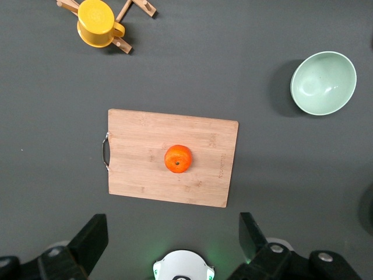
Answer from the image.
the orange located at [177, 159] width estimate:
6.8 centimeters
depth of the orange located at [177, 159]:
53.7 centimeters
